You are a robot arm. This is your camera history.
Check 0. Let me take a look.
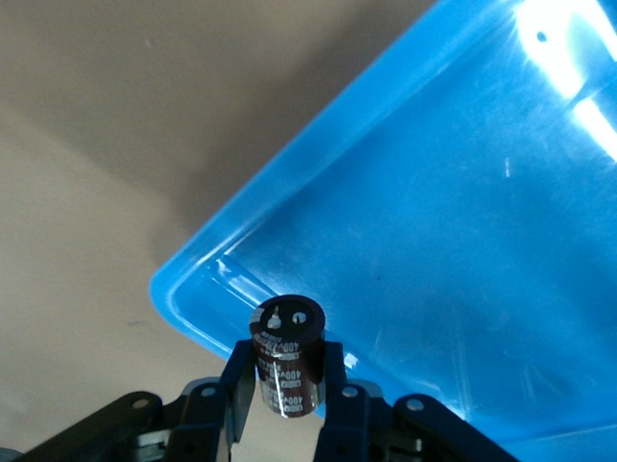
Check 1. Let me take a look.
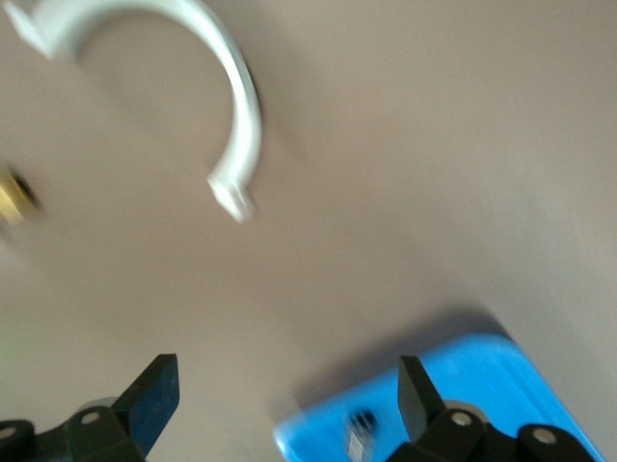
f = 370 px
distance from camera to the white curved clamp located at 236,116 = 27.8 cm.
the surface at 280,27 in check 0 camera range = 13.7 cm.
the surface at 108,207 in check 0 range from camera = 21.0 cm.
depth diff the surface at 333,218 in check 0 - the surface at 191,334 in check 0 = -3.6 cm.
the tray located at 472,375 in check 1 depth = 34.9 cm.
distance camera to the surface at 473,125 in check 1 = 25.8 cm.
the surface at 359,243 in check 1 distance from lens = 30.9 cm.
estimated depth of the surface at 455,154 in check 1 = 26.8 cm.
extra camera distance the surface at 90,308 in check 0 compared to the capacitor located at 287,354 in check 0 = 14.4 cm.
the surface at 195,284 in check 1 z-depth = 35.0 cm.
